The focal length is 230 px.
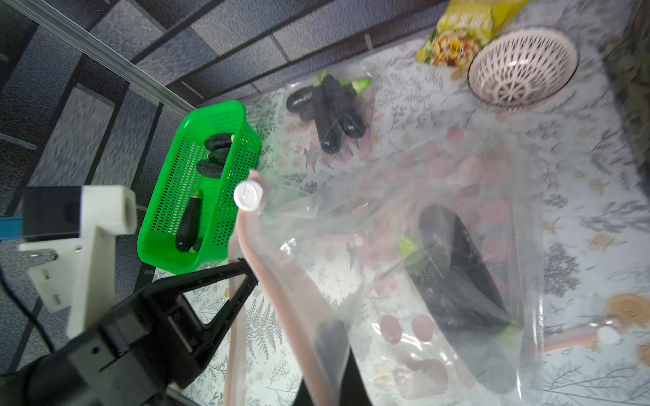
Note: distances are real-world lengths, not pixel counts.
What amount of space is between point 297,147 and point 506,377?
49.6cm

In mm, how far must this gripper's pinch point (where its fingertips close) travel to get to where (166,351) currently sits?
121

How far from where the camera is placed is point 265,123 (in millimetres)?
611

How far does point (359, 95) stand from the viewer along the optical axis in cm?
49.4

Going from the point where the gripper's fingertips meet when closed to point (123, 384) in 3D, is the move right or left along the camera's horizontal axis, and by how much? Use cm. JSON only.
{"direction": "left", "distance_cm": 11.7}

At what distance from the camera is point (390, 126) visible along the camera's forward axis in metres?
0.44

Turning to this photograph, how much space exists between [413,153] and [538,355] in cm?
29.4

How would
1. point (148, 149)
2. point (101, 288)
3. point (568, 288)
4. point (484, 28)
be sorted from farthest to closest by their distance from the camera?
1. point (148, 149)
2. point (484, 28)
3. point (568, 288)
4. point (101, 288)

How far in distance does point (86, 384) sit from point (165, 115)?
2.724 ft

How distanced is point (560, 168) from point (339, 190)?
318 millimetres

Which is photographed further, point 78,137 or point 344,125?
point 78,137

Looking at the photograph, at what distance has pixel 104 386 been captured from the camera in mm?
128

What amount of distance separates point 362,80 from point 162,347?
488 millimetres

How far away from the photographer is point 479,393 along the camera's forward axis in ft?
0.86

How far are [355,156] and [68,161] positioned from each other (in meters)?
0.69

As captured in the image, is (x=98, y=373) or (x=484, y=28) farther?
(x=484, y=28)

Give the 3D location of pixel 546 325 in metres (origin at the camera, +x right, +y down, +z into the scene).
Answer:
(0.254, 0.131, 0.264)

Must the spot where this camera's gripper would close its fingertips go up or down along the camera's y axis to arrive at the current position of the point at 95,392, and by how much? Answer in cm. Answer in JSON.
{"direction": "down", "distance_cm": 4.7}

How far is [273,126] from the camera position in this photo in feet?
1.95

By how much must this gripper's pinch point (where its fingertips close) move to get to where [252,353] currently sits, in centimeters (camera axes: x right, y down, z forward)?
(-14.3, 21.0, 33.3)

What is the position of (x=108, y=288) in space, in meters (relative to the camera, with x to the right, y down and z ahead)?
(-0.153, 0.054, 0.158)

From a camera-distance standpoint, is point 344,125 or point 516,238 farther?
point 344,125

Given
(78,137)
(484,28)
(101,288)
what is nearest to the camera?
(101,288)

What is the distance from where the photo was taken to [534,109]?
333 mm

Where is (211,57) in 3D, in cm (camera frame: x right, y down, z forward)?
(-31.1, -36.7, 60.5)

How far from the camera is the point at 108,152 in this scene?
2.028 feet

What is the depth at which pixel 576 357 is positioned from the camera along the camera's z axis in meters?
0.25
